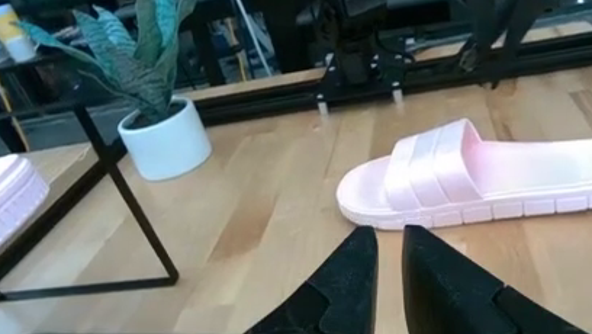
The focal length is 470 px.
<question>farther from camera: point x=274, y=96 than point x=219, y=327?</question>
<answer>yes</answer>
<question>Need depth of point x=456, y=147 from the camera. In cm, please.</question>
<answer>Roughly 38.5 centimeters from the viewpoint.</answer>
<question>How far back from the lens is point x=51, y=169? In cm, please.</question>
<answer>About 35.8 centimeters from the camera.</answer>
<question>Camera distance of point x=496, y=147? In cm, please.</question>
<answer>Somewhere near 42.1 centimeters.</answer>
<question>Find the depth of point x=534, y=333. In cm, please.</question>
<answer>Approximately 5.6 centimeters.</answer>
